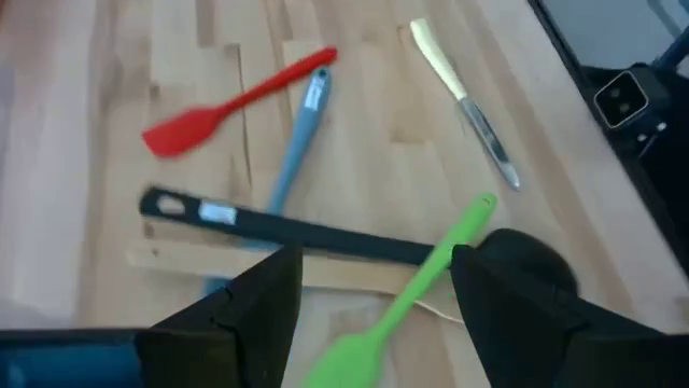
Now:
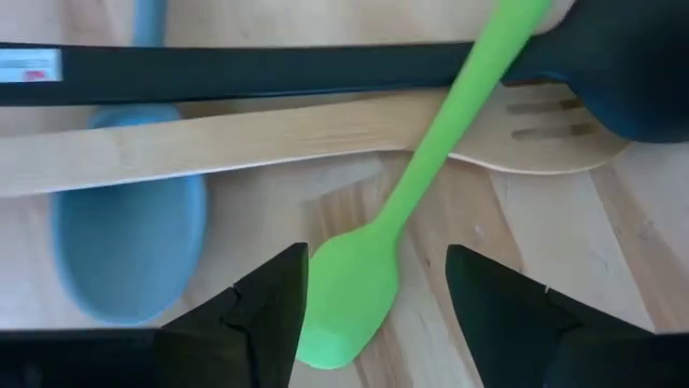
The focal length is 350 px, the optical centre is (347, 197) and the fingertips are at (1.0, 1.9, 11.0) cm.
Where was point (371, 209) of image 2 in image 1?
[370, 324]
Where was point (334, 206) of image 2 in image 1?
[349, 318]
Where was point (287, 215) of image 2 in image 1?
[321, 317]
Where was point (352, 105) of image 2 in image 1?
[367, 264]
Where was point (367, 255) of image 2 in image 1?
[363, 350]
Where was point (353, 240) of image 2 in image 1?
[355, 339]
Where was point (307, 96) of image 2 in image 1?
[346, 254]
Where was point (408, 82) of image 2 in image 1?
[399, 259]
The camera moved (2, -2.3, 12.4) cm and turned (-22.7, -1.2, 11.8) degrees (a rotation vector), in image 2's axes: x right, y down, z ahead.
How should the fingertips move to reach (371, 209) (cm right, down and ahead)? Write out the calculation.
Match in image 1: (370, 324)
Lens distortion: small
Without the rotation = (370, 324) rotated by (22.7, 1.2, -11.8) degrees = (386, 174)
Shift in y = 174 - 209 = -35 px
Pixels from centre = 174 - 197 = -23 px
Depth = (focal length · move down - pixels from centre · move ahead) / shift = (350 · (-2.3) - (-23) · 12.4) / (-35) = (-805 - (-285.2)) / (-35) = -519.8 / (-35) = 14.9 cm
Right of the camera = (x - centre x) · depth / focal length = (371 - 347) · 14.9 / 350 = 1.0 cm
Down from the camera = (y - centre y) · depth / focal length = (209 - 197) · 14.9 / 350 = 0.5 cm
Offset = (right, down, depth) - fingertips = (1.0, 0.5, 14.9) - (1.0, 1.9, 11.0) = (0.0, -1.4, 3.9) cm
If I closed now, would that point be between the fingertips? no
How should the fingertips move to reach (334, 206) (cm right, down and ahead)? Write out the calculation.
Match in image 1: (349, 318)
Lens distortion: small
Without the rotation = (349, 318) rotated by (22.7, 1.2, -11.8) degrees = (366, 172)
Shift in y = 172 - 206 = -34 px
Pixels from centre = 172 - 197 = -25 px
Depth = (focal length · move down - pixels from centre · move ahead) / shift = (350 · (-2.3) - (-25) · 12.4) / (-34) = (-805 - (-310)) / (-34) = -495 / (-34) = 14.6 cm
Right of the camera = (x - centre x) · depth / focal length = (334 - 347) · 14.6 / 350 = -0.5 cm
Down from the camera = (y - centre y) · depth / focal length = (206 - 197) · 14.6 / 350 = 0.4 cm
Offset = (right, down, depth) - fingertips = (-0.5, 0.4, 14.6) - (1.0, 1.9, 11.0) = (-1.5, -1.5, 3.6) cm
If I closed now, would that point be between the fingertips? no
